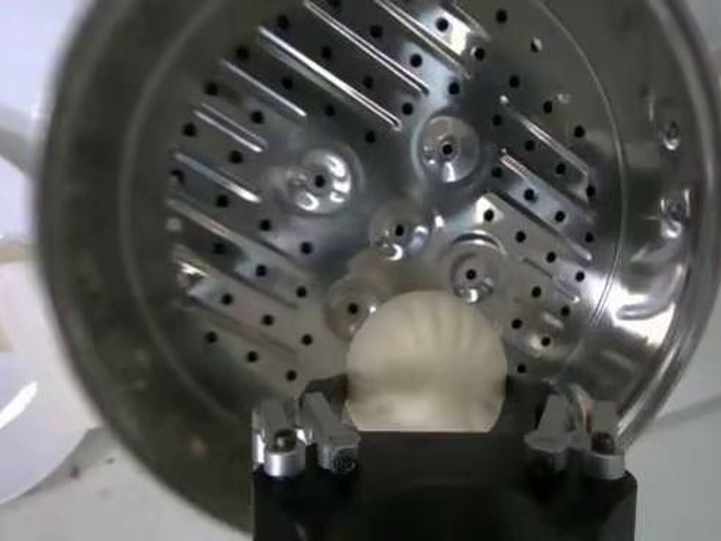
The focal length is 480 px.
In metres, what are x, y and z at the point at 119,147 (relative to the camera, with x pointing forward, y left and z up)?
(0.216, 0.103, 0.053)

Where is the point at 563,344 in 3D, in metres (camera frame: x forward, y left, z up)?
(0.283, -0.124, -0.045)

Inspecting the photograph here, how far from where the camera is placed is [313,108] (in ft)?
0.801

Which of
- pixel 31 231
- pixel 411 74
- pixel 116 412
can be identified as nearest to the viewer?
pixel 31 231

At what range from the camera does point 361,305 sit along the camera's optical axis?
0.885 ft

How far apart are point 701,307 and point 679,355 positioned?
2.5 centimetres

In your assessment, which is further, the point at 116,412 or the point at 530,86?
the point at 530,86

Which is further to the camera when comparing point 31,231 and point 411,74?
point 411,74

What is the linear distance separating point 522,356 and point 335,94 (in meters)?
0.182

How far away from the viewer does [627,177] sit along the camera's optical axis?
25.8cm

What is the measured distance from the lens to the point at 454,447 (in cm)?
15.8

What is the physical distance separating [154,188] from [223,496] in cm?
14.6

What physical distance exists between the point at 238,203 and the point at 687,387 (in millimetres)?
497

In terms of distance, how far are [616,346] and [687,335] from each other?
42 millimetres

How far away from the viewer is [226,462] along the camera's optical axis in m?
0.241

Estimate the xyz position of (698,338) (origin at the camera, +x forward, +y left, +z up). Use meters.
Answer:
(0.215, -0.162, -0.033)

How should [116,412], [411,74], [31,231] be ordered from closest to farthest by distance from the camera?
1. [31,231]
2. [116,412]
3. [411,74]

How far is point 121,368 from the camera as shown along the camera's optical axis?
218mm

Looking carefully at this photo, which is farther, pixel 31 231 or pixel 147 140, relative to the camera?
pixel 147 140

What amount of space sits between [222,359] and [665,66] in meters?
0.262

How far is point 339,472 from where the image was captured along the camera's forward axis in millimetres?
148

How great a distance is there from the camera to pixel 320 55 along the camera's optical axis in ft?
0.779

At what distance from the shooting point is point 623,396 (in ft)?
0.768
